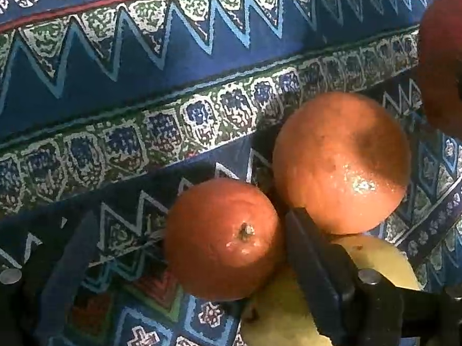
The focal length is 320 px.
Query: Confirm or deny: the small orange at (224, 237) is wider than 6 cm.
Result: No.
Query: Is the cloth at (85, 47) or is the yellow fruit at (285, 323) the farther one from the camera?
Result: cloth
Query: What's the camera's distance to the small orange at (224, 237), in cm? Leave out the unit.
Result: 10.1
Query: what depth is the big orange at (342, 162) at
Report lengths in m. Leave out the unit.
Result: 0.110
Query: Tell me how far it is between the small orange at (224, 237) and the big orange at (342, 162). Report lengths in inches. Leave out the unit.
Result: 2.0
